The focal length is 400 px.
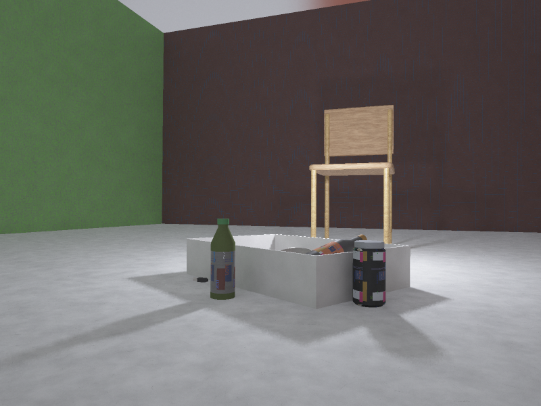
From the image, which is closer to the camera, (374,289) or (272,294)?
(374,289)

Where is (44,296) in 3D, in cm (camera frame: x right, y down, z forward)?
(-57.1, 23.6, 100.3)

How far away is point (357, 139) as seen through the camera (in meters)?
2.454

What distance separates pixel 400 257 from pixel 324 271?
318mm

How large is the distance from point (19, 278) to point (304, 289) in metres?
0.927

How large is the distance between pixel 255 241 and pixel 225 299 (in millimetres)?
570

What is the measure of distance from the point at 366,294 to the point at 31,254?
1.658m

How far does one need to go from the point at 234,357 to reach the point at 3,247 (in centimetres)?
205.8

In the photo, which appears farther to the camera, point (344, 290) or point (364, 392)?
point (344, 290)

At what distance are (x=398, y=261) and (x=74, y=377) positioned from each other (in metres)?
0.860

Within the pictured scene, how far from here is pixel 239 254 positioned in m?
1.125

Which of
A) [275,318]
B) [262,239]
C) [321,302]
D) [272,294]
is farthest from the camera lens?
[262,239]

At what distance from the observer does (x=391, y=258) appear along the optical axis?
3.599 ft

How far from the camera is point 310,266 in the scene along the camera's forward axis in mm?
913

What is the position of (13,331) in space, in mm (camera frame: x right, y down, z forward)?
(-468, 234, 723)

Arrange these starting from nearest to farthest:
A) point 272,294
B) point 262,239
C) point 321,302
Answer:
point 321,302 → point 272,294 → point 262,239

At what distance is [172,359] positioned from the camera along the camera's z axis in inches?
23.51

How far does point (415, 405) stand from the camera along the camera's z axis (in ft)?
1.520

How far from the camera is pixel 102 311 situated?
86.5cm

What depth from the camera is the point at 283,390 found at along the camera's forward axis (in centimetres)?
49.9

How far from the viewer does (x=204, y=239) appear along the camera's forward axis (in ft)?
4.576

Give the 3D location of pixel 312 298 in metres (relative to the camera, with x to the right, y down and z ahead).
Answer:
(0.095, 0.219, 0.908)
